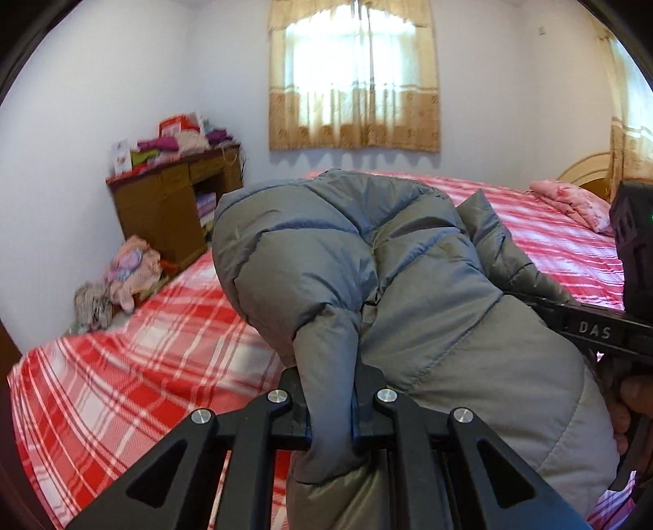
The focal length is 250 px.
Q1. In terms of depth, which comes first from the camera: the spot at (312, 323) or the spot at (205, 146)?
A1. Going with the spot at (312, 323).

Q2. How far apart, point to point, are the spot at (159, 357) and the spot at (371, 216)?
A2. Roughly 30.5cm in a straight line.

Q3. Find the depth of the spot at (285, 292).
A3. It's 11.4cm away.

Q4. What depth would a depth sensor at the camera report for the spot at (159, 357)?
A4. Depth: 26.2cm.

